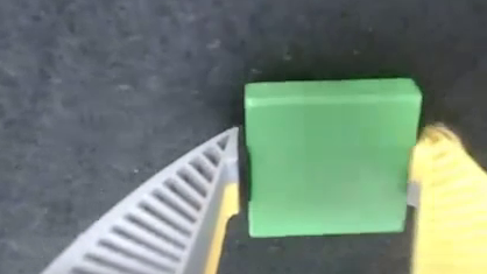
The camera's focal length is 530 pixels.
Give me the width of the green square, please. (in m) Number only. 0.033
